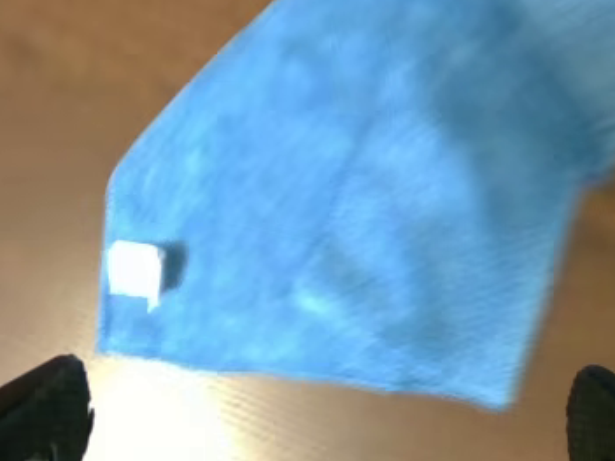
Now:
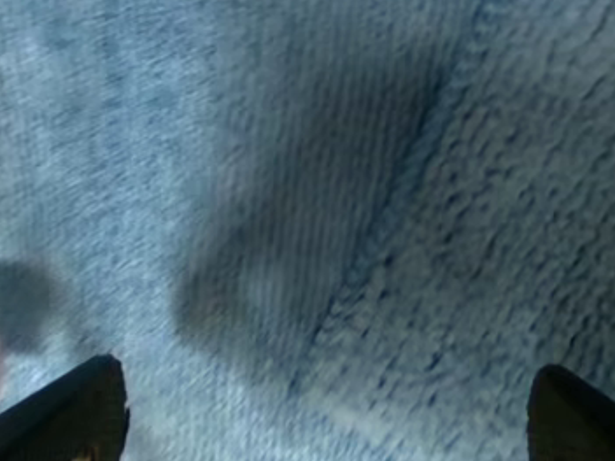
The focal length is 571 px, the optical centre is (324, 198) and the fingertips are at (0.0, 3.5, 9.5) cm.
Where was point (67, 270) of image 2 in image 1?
[199, 247]
